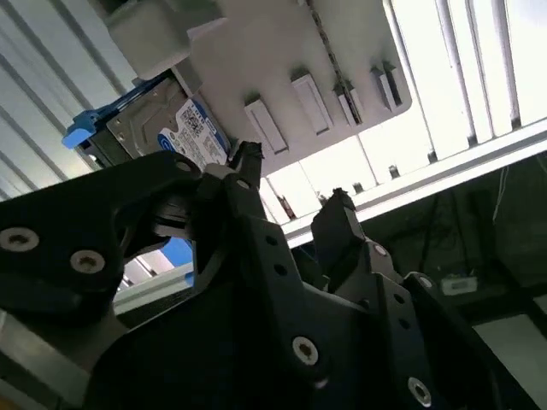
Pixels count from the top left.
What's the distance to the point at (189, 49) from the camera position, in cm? 16.6 cm.
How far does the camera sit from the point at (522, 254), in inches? 56.5 in.
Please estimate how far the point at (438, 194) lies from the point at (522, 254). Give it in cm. 53.6 cm.
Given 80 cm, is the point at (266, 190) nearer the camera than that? Yes.
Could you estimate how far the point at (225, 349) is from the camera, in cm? 6.6 cm.
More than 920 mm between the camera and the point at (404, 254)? Yes.
